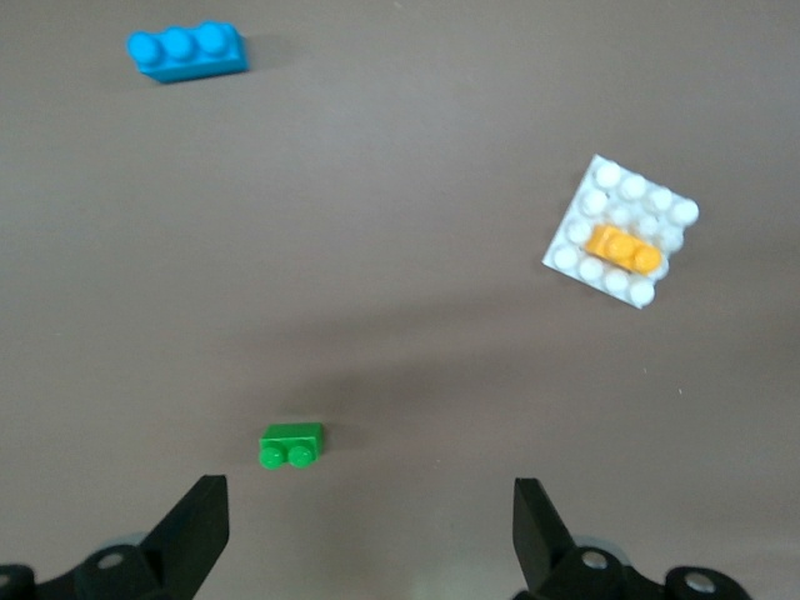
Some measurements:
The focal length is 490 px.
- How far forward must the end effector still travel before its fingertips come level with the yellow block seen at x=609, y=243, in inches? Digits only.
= 13.9
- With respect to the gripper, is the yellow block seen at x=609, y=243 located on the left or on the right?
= right
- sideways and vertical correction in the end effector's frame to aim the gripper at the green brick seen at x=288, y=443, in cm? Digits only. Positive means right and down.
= (-11.8, 12.2)
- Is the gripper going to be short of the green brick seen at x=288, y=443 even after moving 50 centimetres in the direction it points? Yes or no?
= No
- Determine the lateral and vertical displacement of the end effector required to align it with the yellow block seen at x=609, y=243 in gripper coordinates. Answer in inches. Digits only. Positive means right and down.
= (8.9, -3.8)
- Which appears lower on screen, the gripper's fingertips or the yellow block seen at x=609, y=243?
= The gripper's fingertips
